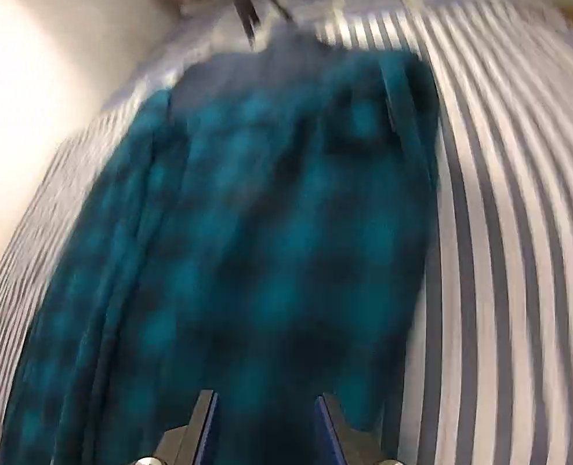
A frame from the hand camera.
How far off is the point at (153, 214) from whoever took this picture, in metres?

0.340

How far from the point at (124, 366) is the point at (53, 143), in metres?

0.688

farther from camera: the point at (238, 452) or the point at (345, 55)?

point at (345, 55)

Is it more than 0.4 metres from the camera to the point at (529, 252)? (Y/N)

N.

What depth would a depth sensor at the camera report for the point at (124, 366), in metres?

0.252

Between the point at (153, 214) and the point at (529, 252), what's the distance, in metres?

0.327

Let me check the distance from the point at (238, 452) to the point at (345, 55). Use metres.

0.437

